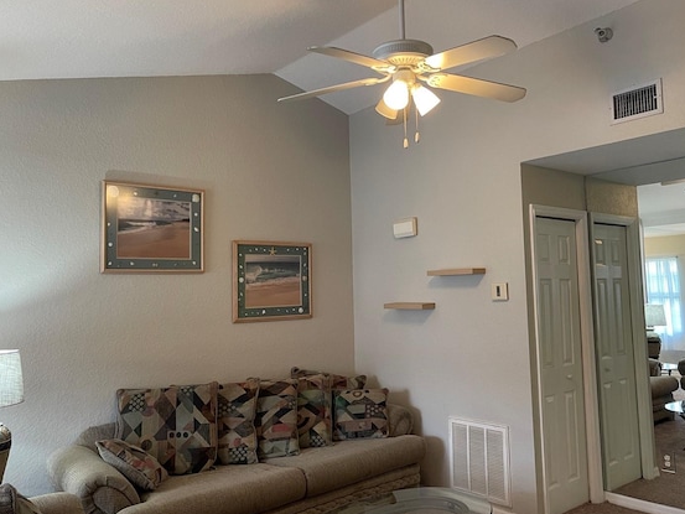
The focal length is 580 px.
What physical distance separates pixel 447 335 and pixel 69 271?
8.04ft

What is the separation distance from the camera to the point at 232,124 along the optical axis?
4.21 m

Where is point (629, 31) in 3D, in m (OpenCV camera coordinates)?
(1.55, -1.22, 3.08)

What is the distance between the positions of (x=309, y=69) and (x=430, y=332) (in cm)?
208

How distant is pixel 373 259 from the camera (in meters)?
4.66

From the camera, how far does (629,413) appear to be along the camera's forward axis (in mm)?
3890

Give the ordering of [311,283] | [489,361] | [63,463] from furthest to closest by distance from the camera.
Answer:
[311,283] > [489,361] > [63,463]

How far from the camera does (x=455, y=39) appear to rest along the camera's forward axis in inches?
141

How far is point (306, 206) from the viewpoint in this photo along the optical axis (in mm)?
4587

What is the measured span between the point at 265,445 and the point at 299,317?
1.08 meters

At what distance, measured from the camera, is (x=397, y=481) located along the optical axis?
3.78 meters

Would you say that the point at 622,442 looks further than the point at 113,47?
Yes

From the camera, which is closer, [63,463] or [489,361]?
[63,463]

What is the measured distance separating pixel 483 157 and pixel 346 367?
201cm

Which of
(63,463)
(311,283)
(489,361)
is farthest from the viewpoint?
(311,283)

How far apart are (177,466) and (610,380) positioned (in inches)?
113

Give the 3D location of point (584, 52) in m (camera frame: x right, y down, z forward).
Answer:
(1.39, -1.18, 3.30)

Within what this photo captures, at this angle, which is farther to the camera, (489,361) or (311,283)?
(311,283)

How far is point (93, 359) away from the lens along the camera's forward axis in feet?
11.7

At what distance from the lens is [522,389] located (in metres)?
3.58

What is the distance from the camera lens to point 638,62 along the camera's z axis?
10.1 ft

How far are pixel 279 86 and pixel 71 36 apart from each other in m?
1.72

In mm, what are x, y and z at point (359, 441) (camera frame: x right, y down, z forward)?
(118, 1233, 3891)
